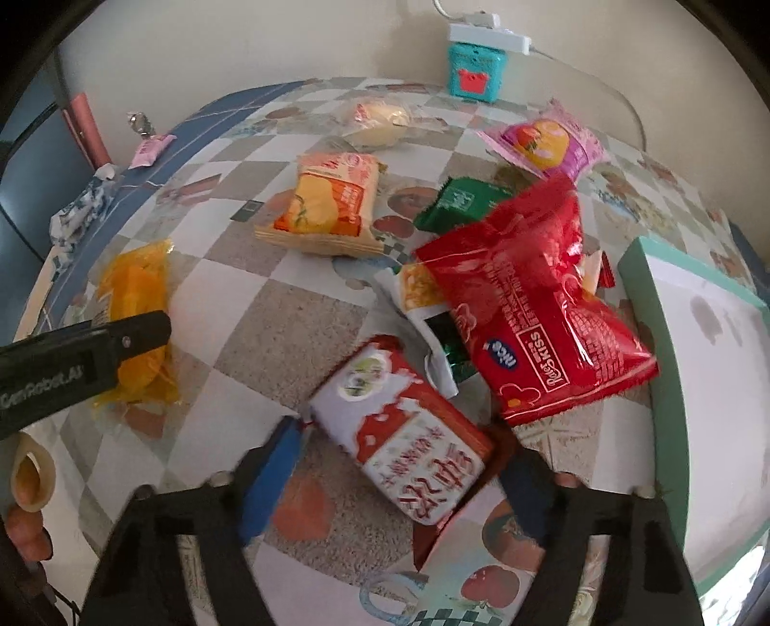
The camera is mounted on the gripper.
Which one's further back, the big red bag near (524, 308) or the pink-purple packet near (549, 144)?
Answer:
the pink-purple packet
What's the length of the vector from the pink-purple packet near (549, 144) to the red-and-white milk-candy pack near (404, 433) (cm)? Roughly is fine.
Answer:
16cm
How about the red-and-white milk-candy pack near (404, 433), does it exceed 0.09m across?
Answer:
no
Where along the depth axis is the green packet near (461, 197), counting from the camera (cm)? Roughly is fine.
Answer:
15cm
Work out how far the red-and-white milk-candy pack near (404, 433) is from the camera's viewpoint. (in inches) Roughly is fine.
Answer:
4in
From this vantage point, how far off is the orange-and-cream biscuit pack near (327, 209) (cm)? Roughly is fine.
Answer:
14cm
